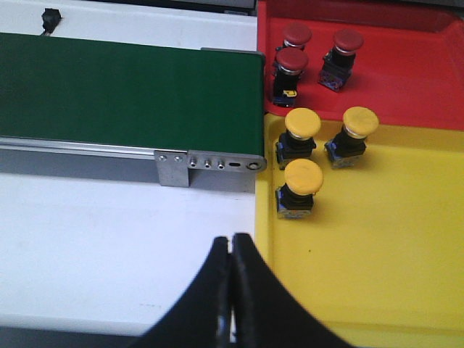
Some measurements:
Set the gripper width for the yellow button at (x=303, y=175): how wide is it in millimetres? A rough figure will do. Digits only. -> 36
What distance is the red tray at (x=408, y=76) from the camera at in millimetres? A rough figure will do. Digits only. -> 529
